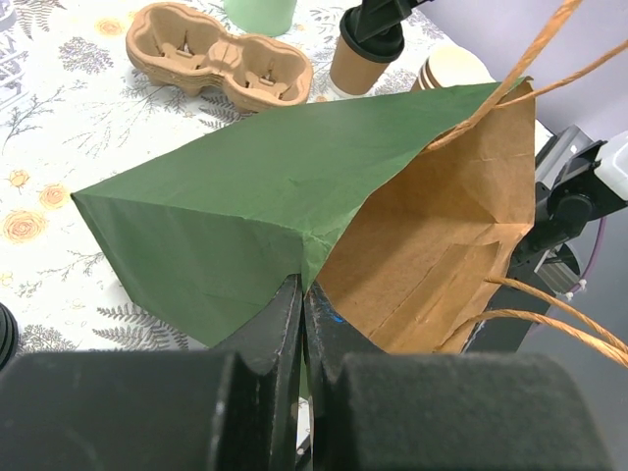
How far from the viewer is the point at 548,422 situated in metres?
0.030

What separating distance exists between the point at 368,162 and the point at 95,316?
0.314 m

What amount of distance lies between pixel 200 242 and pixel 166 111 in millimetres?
349

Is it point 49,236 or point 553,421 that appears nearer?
point 553,421

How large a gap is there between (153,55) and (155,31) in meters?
0.029

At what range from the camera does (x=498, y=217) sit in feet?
0.973

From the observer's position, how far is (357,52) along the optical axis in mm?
477

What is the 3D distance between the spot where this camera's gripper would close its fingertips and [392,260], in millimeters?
172

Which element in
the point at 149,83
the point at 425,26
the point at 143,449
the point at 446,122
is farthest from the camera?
the point at 425,26

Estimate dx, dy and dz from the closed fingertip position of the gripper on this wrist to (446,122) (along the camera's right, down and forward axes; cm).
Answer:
(6.8, -7.4, 3.3)

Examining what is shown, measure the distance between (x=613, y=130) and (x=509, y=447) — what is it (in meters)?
0.855

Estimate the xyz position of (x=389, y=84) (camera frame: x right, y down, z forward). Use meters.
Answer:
(0.130, -0.242, 0.601)

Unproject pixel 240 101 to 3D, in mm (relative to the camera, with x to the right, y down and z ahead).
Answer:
(-76, -159, 445)

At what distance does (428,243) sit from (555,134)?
58.6 cm

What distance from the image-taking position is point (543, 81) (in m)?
0.684

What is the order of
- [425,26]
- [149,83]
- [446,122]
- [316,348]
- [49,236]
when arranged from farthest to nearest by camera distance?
[425,26]
[149,83]
[49,236]
[446,122]
[316,348]

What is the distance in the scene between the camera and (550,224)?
48.9 centimetres

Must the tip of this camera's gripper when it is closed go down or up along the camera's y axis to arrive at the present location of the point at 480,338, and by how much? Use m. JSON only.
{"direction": "down", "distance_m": 0.103}

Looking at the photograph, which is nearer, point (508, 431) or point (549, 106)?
point (508, 431)

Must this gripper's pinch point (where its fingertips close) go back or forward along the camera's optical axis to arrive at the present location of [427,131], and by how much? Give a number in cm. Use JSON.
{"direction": "forward", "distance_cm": 2.7}

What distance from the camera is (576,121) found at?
696 mm

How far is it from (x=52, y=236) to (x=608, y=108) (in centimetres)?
84.8

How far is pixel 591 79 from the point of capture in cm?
64.2

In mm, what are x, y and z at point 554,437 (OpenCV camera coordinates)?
(19, 15, 29)

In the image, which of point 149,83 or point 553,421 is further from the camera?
point 149,83

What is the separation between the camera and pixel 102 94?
0.447m

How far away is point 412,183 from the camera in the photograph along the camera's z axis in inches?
12.59
